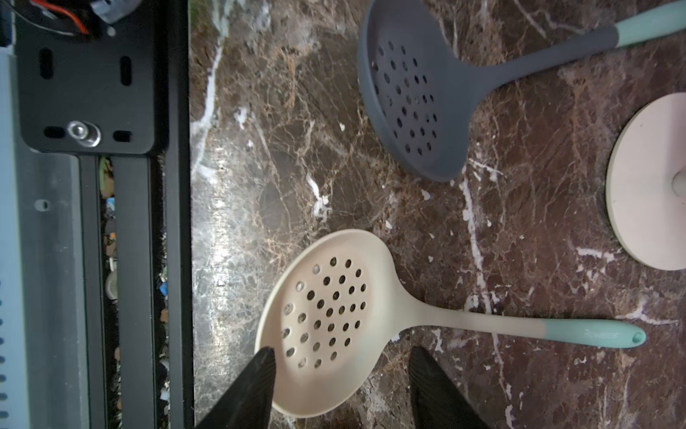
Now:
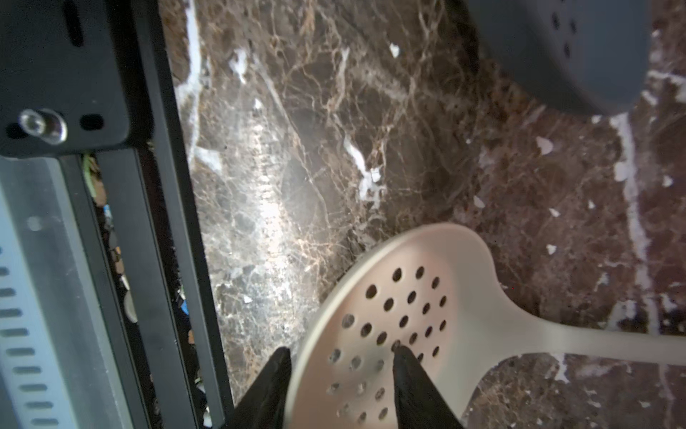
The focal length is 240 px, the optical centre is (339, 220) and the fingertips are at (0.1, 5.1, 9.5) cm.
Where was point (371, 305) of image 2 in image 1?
[315, 278]
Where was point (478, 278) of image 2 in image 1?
[385, 272]
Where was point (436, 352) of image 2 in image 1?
[357, 325]
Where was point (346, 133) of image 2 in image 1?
[308, 170]
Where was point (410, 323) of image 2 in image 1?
[340, 298]
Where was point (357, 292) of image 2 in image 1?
[306, 267]
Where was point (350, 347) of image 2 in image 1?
[299, 305]
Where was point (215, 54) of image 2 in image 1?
[225, 107]
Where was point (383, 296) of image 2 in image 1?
[323, 274]
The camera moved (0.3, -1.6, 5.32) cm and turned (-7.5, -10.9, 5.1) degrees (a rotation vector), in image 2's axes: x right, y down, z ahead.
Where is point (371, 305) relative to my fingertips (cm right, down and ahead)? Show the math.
Match in image 1: (315, 278)
Lens distortion: small
Corrected for the turn = (315, 278) rotated by (7.5, 10.9, -5.1) degrees = (365, 245)
Parallax in y = 245 - 305 = -60 px
Pixels from centre = 245 - 220 = 25 px
Depth = (focal length × move down - pixels from centre × move ahead) / parallax = (240 × (-1.6) - 25 × 5.32) / (-60) = (-384 - 133) / (-60) = -517 / (-60) = 8.6 cm
Right of the camera ≈ 1.1 cm
Down from the camera ≈ 2.8 cm
From the fingertips = (right, down, depth) - fingertips = (1.1, 2.8, 8.6) - (0.1, 5.1, 9.5) = (1.0, -2.3, -0.9) cm
Would the fingertips close on that exact spot? no
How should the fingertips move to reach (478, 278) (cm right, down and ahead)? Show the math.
Match in image 1: (385, 272)
Lens distortion: small
Corrected for the turn = (385, 272) rotated by (7.5, 10.9, -5.1) degrees = (437, 235)
Parallax in y = 235 - 278 = -43 px
Pixels from centre = 235 - 220 = 15 px
Depth = (focal length × move down - pixels from centre × move ahead) / parallax = (240 × (-1.6) - 15 × 5.32) / (-43) = (-384 - 79.8) / (-43) = -463.8 / (-43) = 10.8 cm
Right of the camera ≈ 6.3 cm
Down from the camera ≈ 2.4 cm
From the fingertips = (right, down, depth) - fingertips = (6.3, 2.4, 10.8) - (0.1, 5.1, 9.5) = (6.2, -2.7, 1.3) cm
Would the fingertips close on that exact spot? no
